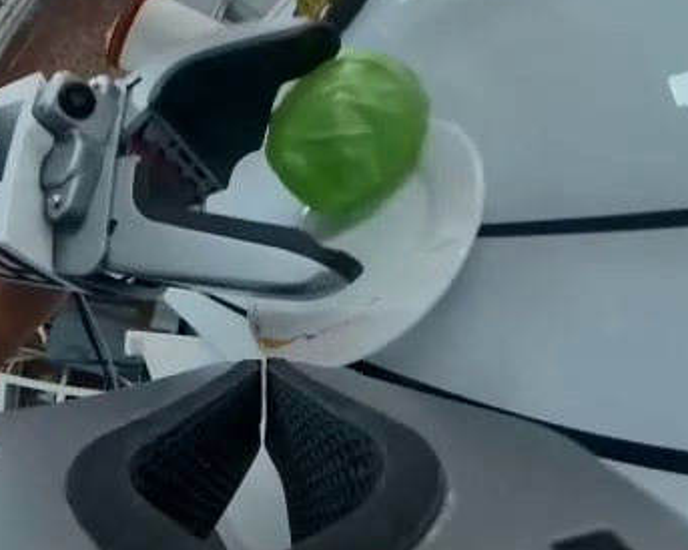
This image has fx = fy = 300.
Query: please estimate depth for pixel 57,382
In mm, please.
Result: 1702 millimeters
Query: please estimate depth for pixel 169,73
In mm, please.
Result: 98 millimeters
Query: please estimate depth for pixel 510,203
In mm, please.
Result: 129 millimeters
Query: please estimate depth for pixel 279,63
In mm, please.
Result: 118 millimeters
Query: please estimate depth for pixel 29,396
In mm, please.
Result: 1638 millimeters
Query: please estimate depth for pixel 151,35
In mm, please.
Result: 252 millimeters
